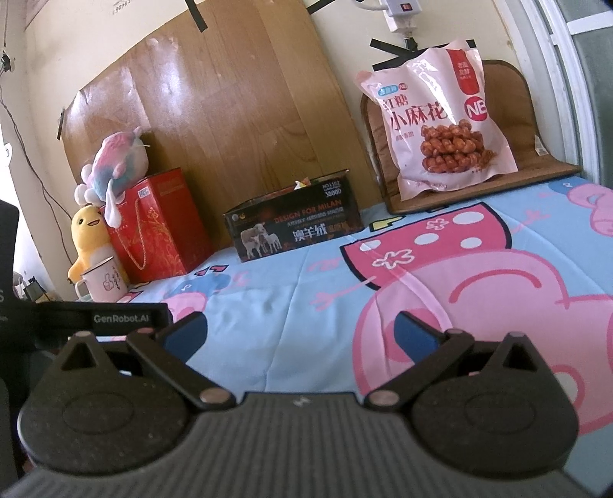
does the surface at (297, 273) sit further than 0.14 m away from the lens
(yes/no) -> yes
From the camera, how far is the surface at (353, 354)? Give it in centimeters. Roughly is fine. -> 18 cm
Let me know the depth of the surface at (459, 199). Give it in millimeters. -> 350 mm
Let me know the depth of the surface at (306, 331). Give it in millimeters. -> 225 mm
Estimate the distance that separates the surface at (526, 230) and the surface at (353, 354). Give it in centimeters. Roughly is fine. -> 21 cm
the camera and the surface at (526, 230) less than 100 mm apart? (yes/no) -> no
